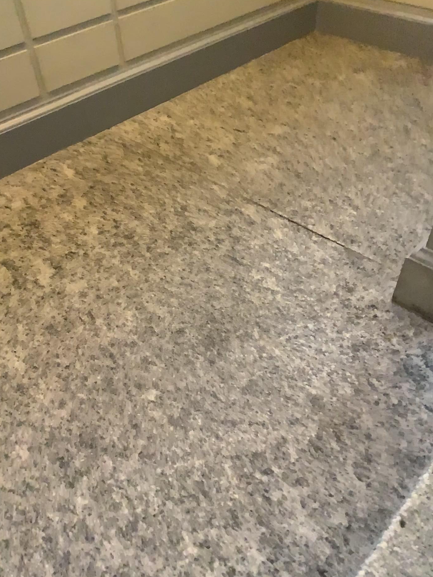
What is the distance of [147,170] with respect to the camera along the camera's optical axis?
2948 mm

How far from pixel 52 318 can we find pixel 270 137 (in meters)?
1.85

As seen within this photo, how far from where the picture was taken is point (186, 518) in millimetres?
1536

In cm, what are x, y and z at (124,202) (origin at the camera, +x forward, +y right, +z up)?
(272, -51, 48)

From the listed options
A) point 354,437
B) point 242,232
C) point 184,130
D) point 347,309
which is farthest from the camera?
point 184,130

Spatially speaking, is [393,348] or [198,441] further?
[393,348]

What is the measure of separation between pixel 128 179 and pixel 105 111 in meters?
0.67

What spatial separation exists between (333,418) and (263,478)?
13.3 inches

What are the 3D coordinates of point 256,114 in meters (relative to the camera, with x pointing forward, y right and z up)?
(3.42, 0.28, 1.21)

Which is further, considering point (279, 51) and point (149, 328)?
point (279, 51)

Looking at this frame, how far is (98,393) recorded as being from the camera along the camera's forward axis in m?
1.87

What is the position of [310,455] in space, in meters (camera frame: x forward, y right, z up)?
(1.67, 0.31, -0.56)

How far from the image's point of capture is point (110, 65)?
315 centimetres

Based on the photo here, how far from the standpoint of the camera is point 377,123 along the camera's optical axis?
10.7 feet

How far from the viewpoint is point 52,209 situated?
2701mm

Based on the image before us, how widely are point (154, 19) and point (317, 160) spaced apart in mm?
1466

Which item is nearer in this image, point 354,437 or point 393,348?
point 354,437

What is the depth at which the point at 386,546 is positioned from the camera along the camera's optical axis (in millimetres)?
1339

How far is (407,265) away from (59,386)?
4.85ft

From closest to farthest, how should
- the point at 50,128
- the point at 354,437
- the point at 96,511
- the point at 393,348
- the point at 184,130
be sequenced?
1. the point at 96,511
2. the point at 354,437
3. the point at 393,348
4. the point at 50,128
5. the point at 184,130

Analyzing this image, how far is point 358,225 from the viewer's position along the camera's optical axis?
8.27 ft

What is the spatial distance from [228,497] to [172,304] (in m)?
0.87

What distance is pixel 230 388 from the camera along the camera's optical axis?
186cm
